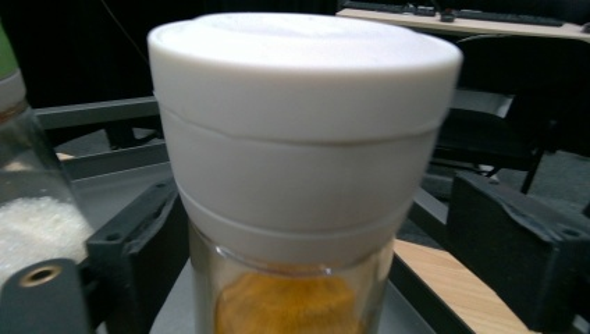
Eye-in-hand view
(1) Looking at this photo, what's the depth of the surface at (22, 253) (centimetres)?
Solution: 11.3 centimetres.
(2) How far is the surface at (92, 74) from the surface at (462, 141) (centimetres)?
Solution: 142.4 centimetres.
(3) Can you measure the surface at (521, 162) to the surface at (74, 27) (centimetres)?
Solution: 164.7 centimetres.
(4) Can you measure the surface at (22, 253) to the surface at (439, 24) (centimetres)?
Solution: 183.6 centimetres.
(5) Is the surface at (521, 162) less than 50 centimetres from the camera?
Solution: Nope.
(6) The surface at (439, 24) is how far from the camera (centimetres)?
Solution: 154.5 centimetres.
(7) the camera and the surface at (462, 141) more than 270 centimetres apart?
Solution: Nope.
